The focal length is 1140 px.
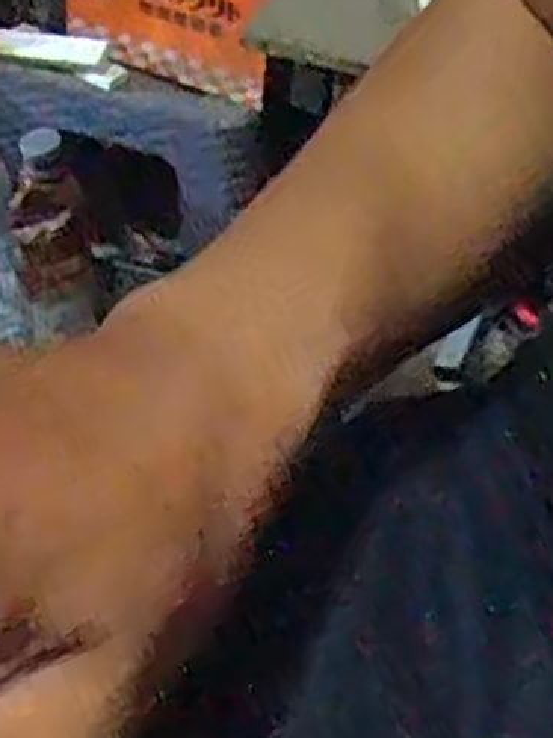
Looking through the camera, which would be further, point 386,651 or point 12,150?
point 12,150

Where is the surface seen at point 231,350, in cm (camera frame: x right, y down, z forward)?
(-1.0, -0.4, 25.1)

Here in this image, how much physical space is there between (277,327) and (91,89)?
0.67 metres

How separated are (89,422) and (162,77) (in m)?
0.70

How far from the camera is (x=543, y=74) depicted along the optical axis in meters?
0.35

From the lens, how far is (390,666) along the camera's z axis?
0.30 metres

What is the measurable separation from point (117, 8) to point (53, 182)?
14.3cm

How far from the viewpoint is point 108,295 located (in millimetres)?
944

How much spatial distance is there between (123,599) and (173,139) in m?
0.72

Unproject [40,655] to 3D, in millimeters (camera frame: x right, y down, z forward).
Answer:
(-42, 50, 203)

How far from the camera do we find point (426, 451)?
1.067 feet

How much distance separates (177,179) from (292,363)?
2.205 ft

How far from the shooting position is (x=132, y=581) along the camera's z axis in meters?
0.21

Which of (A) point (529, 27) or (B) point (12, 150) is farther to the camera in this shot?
(B) point (12, 150)

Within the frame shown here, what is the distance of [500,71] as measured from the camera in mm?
351

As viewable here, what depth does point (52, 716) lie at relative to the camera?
0.20 meters

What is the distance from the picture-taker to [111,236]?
91.4 cm

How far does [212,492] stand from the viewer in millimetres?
224

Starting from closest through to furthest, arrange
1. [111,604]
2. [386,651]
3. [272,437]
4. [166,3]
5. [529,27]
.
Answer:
[111,604], [272,437], [386,651], [529,27], [166,3]

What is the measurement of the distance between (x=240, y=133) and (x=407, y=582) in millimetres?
634

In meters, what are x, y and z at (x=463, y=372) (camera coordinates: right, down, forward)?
(0.055, 0.001, 0.338)

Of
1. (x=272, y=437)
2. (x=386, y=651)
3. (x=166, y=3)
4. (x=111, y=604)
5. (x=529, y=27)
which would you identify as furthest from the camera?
(x=166, y=3)

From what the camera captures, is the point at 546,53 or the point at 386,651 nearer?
the point at 386,651
